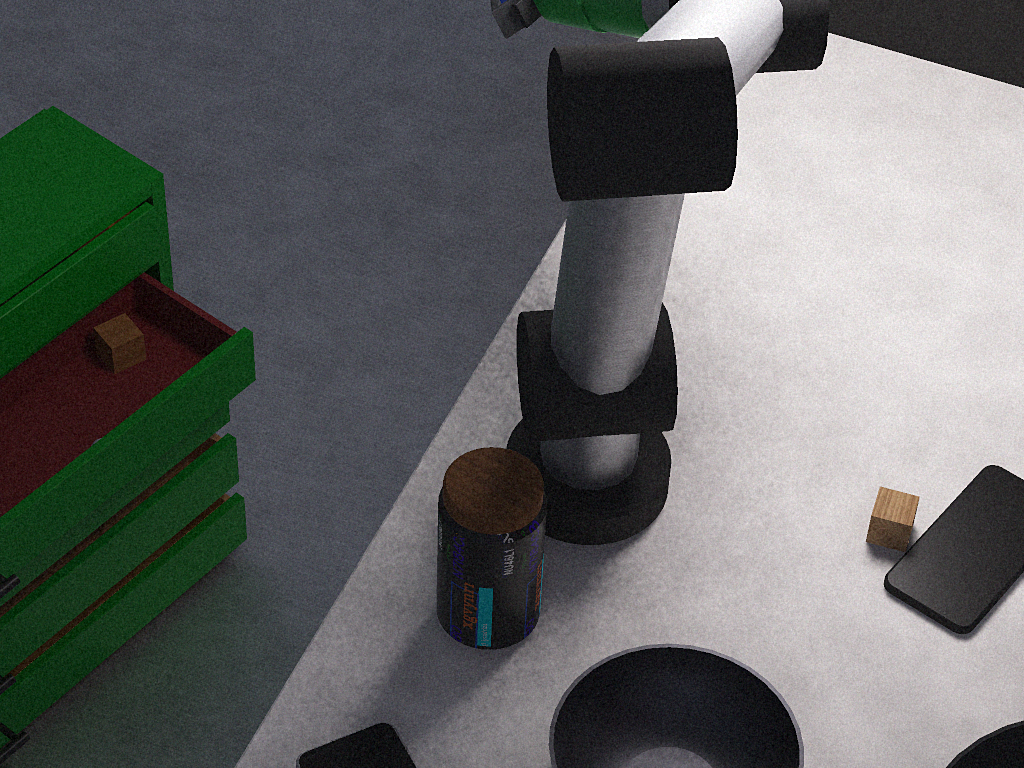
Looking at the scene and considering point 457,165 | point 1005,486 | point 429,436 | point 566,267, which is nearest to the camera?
point 566,267

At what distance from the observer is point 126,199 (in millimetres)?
2535

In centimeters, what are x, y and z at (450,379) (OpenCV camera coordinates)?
(-7.4, -0.5, 304.4)

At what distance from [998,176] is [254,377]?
86.9 cm

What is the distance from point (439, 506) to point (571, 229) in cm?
21.4

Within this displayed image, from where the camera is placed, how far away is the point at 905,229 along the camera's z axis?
2036 millimetres

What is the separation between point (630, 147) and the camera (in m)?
1.457

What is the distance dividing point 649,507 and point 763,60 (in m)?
0.328

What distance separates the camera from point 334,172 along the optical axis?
3.289m

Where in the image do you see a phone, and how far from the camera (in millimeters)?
(966, 553), 1797 millimeters

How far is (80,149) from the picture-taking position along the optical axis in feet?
8.477

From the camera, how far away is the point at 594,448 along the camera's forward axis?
175.9cm

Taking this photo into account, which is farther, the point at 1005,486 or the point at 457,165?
the point at 457,165

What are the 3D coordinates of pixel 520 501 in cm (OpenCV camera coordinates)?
(0.6, 7.6, 164.6)

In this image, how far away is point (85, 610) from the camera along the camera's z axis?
9.064 feet

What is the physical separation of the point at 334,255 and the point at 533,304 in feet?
4.088

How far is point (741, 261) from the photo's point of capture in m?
2.005
